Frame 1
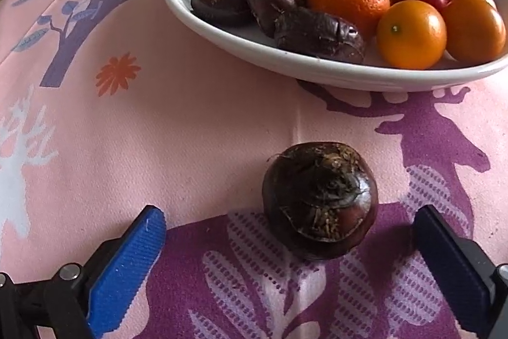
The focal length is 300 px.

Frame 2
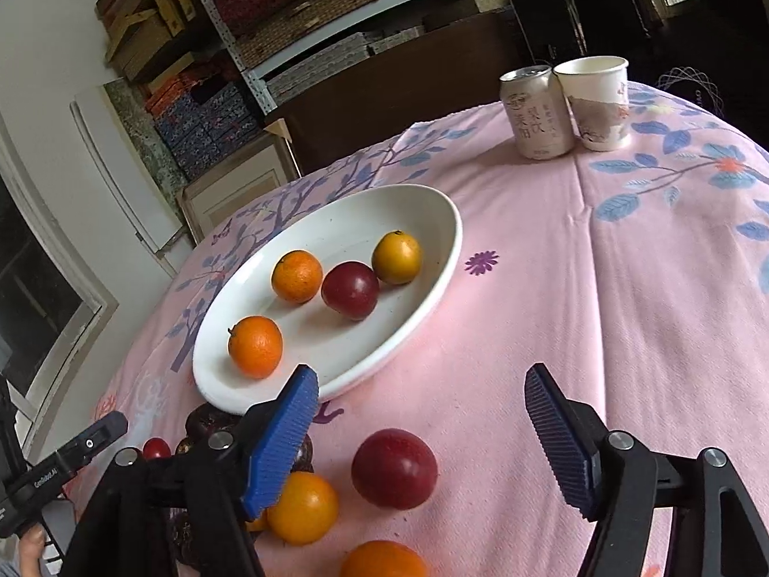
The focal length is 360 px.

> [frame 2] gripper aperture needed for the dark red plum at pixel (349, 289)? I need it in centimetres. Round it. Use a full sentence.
A gripper closing on the dark red plum at pixel (349, 289) needs an opening of about 4 cm.
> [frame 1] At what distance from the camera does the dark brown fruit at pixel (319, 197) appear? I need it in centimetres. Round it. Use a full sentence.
The estimated depth of the dark brown fruit at pixel (319, 197) from the camera is 9 cm.
